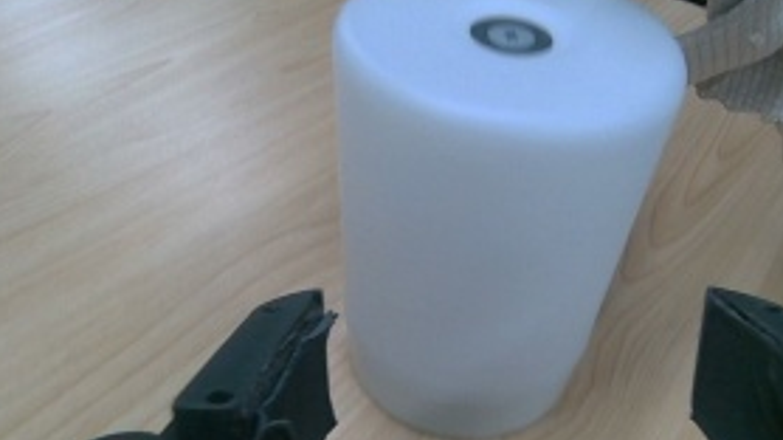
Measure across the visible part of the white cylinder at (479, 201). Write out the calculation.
Real span ~ 7.4 cm
Edges: (342, 201), (640, 201)
Span in the image = 640 - 342 = 298 px
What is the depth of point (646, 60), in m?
0.138
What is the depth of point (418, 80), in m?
0.122
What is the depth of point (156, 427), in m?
0.198
